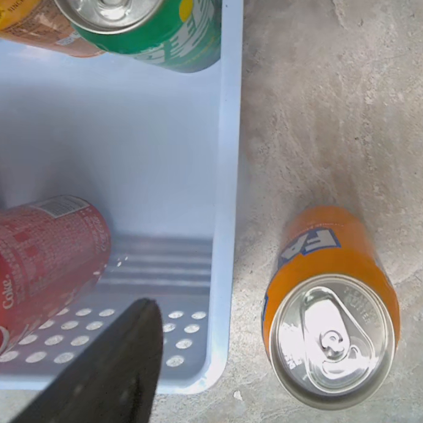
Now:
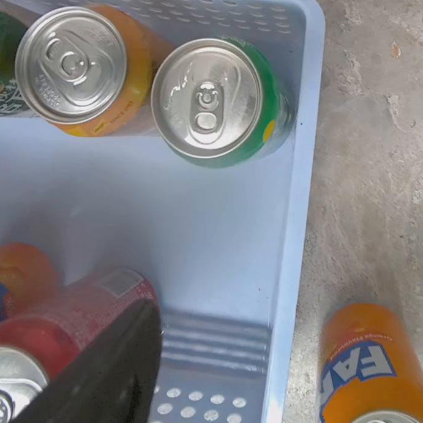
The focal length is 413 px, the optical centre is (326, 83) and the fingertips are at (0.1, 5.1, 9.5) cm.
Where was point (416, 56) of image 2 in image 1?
out of view
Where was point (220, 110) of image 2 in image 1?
out of view
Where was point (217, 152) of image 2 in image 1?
[125, 27]
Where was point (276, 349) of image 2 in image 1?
[218, 255]
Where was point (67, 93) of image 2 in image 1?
out of view
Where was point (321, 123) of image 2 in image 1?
[262, 26]
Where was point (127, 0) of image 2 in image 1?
out of view
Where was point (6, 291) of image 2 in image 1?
out of view
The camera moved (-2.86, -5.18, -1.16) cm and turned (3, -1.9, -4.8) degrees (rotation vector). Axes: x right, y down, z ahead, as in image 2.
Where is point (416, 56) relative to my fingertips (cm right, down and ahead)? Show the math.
Match in image 1: out of view, so can't triangulate
Depth by eye ≈ 31.9 cm
Right of the camera = (x - centre x) · depth / focal length = (416 - 326) · 31.9 / 413 = 7.0 cm
Down from the camera = (y - centre y) · depth / focal length = (56 - 83) · 31.9 / 413 = -2.1 cm
Offset = (right, down, depth) - fingertips = (7.0, -2.1, 31.9) - (0.1, 5.1, 9.5) = (6.9, -7.2, 22.4) cm
If I closed now, would that point be between the fingertips? no
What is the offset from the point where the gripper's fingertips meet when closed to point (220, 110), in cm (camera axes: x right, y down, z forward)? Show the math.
Match in image 1: out of view, so can't triangulate
Depth by eye ≈ 20.1 cm
Right of the camera = (x - centre x) · depth / focal length = (220 - 326) · 20.1 / 413 = -5.2 cm
Down from the camera = (y - centre y) · depth / focal length = (110 - 83) · 20.1 / 413 = 1.3 cm
Offset = (right, down, depth) - fingertips = (-5.2, 1.3, 20.1) - (0.1, 5.1, 9.5) = (-5.3, -3.8, 10.6) cm
If I closed now, would that point be between the fingertips? no
